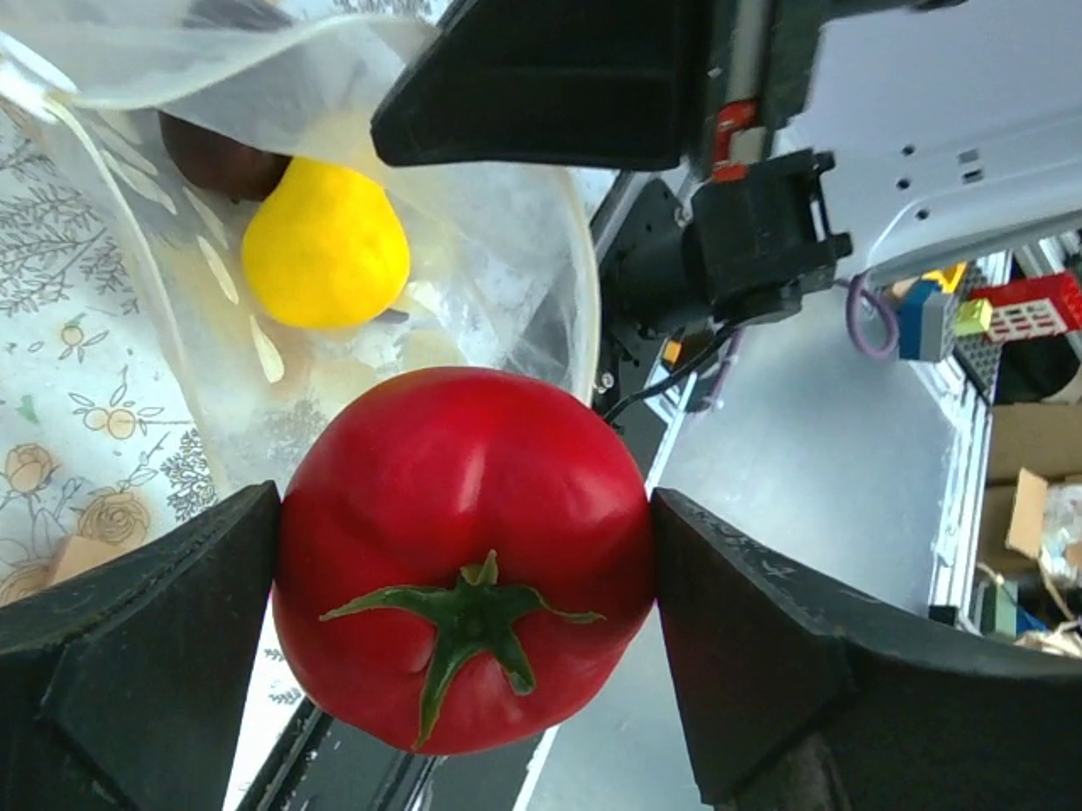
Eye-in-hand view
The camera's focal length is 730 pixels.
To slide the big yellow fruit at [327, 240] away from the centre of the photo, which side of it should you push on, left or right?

Right

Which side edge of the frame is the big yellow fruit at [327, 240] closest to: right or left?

Left

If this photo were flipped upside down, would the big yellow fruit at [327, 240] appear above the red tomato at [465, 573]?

No

